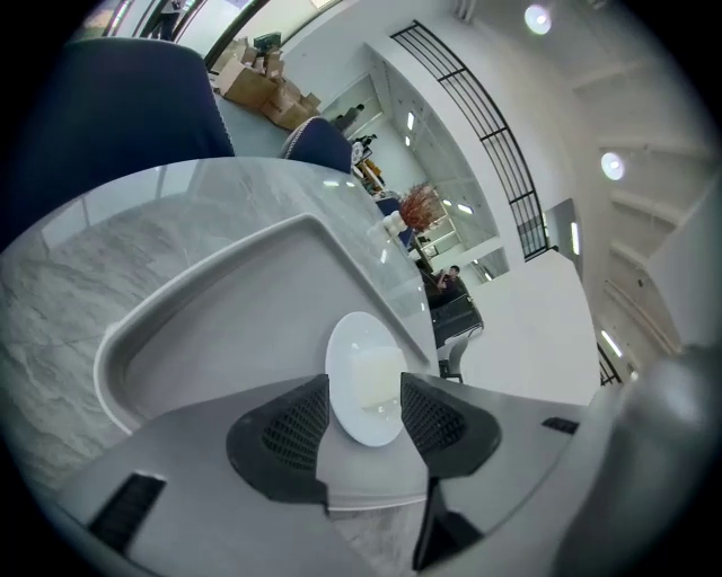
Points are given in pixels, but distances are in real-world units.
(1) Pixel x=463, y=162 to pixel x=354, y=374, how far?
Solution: 420.2 cm.
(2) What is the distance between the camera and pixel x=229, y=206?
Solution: 13.8 cm.
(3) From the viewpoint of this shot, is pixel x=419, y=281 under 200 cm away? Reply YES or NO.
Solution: YES.
